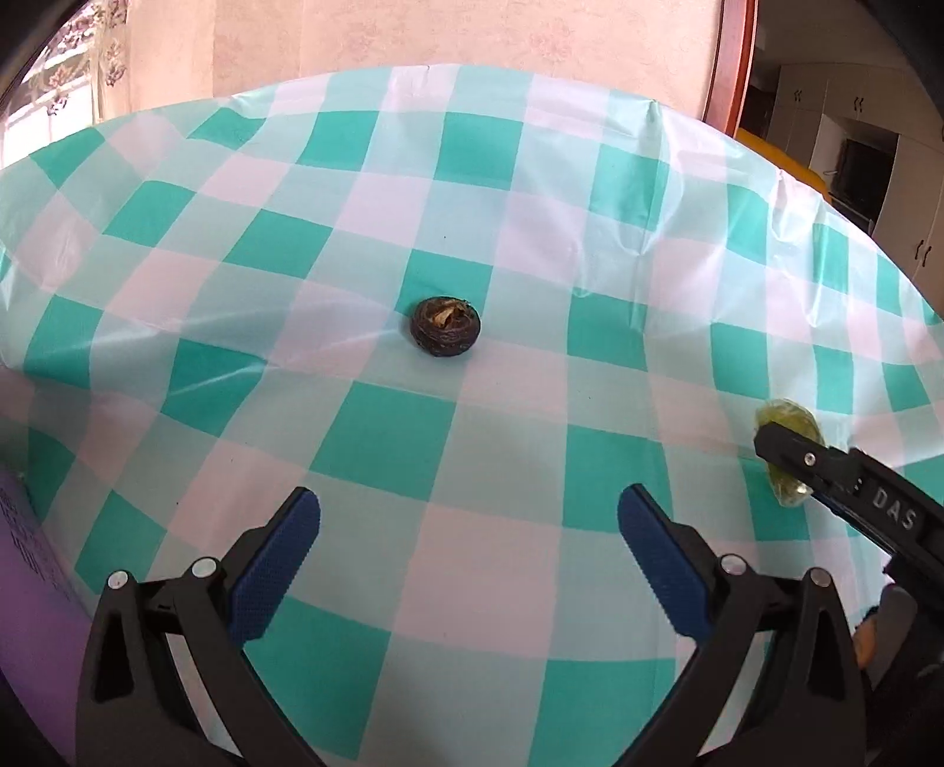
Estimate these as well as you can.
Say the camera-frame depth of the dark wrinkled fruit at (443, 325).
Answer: 0.197 metres.
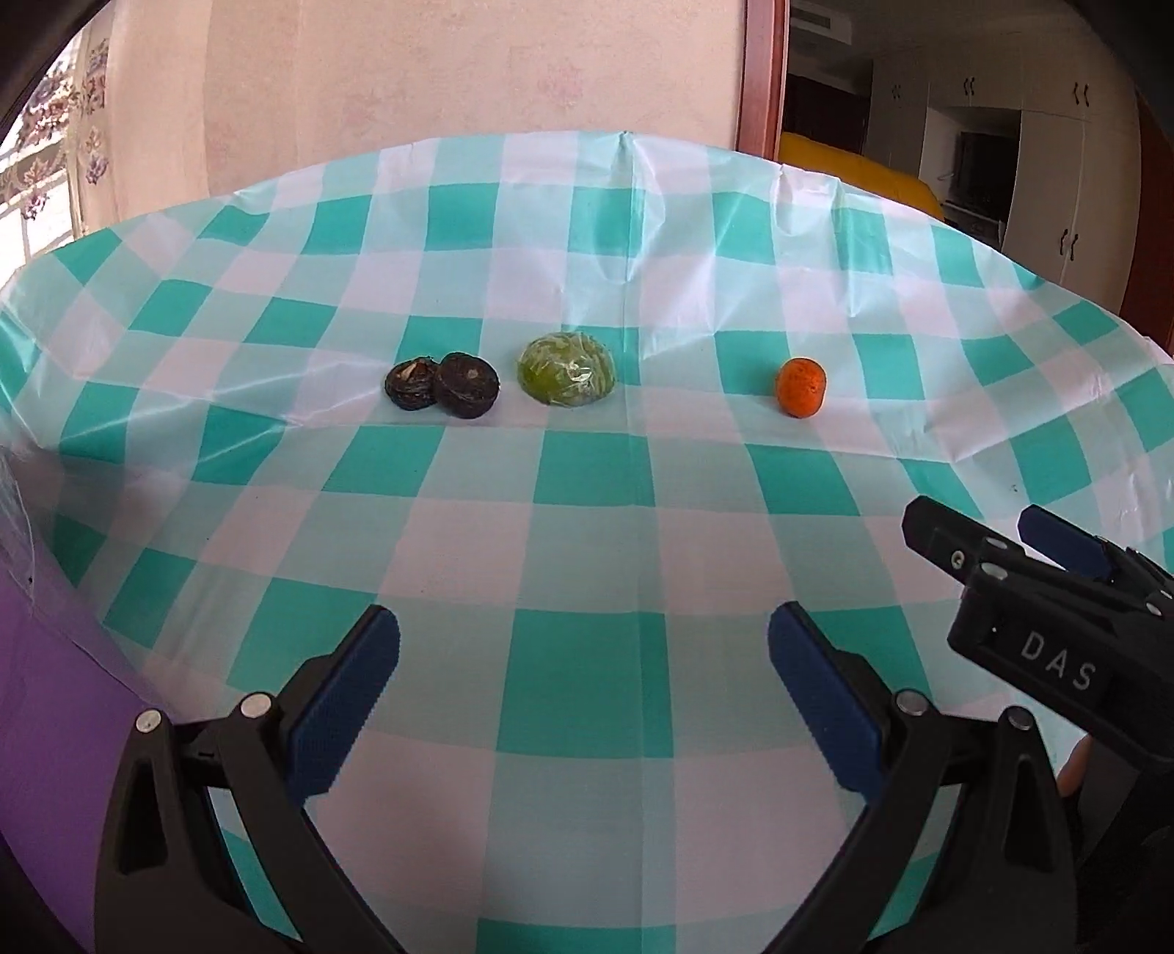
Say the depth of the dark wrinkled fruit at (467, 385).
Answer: 0.250 metres.
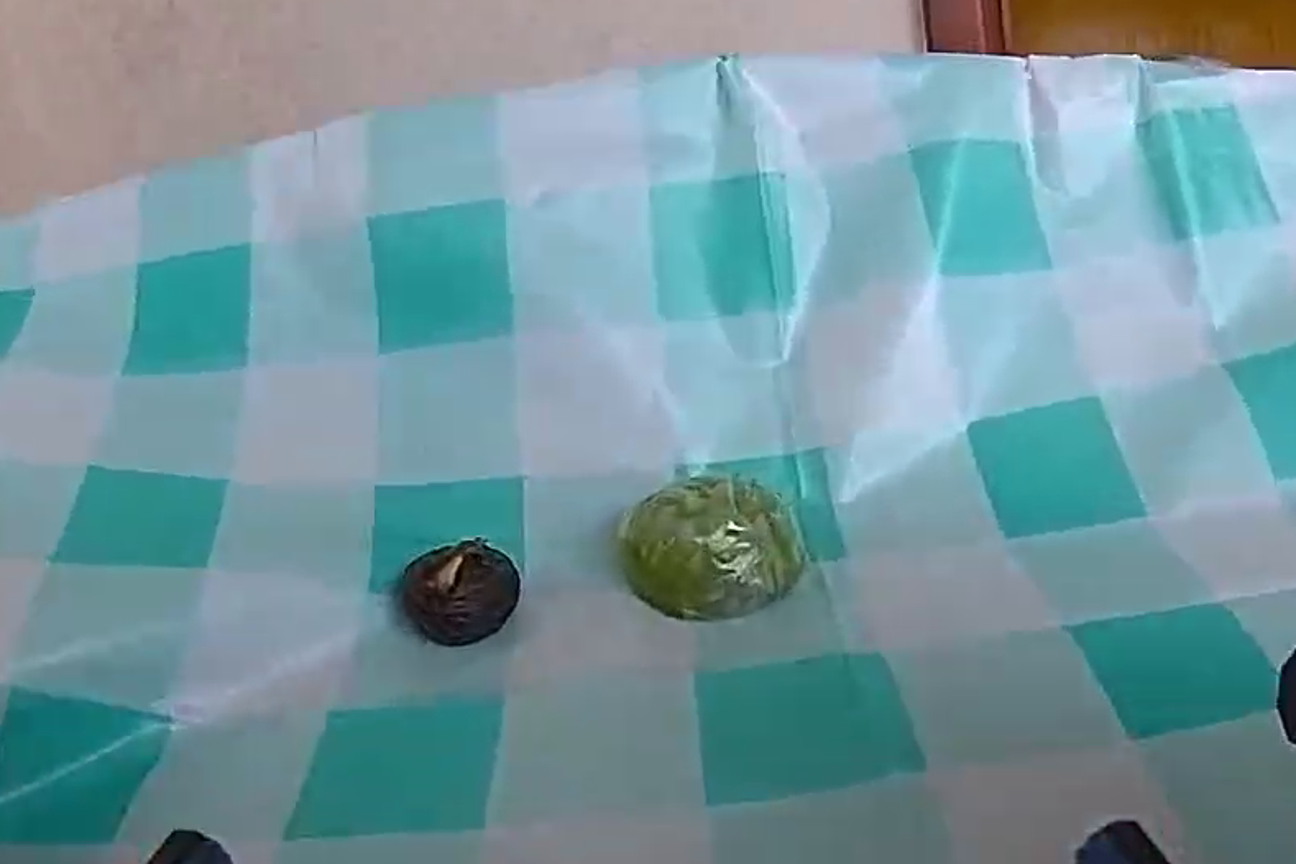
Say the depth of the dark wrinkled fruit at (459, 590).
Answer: 0.323 metres.
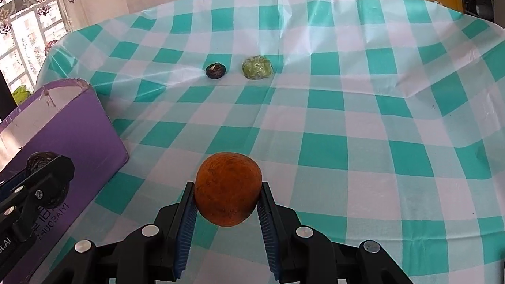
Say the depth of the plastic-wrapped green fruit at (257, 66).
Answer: 0.403 metres.
